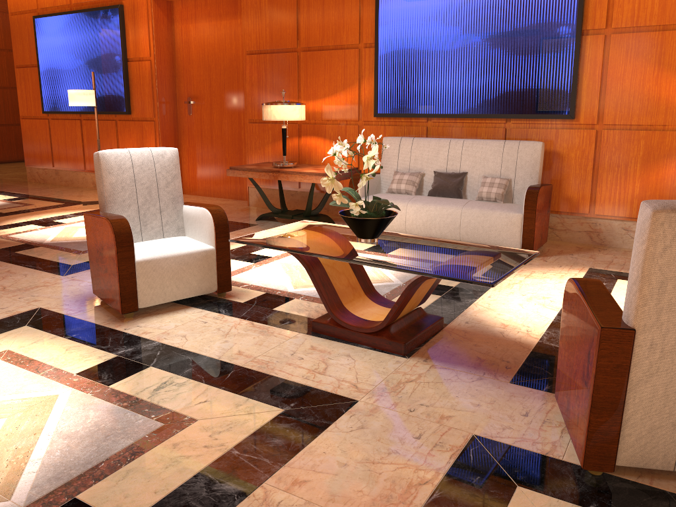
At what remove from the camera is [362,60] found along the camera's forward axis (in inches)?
245

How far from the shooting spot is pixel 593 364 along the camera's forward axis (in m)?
1.87

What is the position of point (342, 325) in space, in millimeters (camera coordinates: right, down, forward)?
(23, 511, 3148)

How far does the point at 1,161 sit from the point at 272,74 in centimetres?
906

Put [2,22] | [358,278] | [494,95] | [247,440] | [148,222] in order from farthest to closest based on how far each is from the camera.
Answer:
[2,22] > [494,95] > [148,222] > [358,278] > [247,440]

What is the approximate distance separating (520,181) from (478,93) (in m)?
0.98

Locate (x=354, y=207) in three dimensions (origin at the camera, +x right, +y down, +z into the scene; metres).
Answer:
(0.08, -0.11, 2.91)

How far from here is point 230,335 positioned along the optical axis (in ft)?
10.6

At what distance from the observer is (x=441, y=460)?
82.0 inches

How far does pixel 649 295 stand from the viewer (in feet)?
5.73

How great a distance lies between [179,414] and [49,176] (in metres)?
8.36

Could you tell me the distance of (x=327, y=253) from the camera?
9.89 ft

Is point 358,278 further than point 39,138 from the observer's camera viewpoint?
No

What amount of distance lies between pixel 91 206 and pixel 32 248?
225cm

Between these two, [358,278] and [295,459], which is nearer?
[295,459]

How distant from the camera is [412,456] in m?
2.11

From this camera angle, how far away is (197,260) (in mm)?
3670

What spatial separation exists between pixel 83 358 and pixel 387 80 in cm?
419

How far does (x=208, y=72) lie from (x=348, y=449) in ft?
21.7

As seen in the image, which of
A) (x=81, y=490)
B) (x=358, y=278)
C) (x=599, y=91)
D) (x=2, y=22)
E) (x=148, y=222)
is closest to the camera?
(x=81, y=490)

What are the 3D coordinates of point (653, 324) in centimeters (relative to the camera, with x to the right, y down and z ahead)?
(96, 29, 177)

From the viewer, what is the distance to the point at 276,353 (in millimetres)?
2984

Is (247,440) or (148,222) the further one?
(148,222)
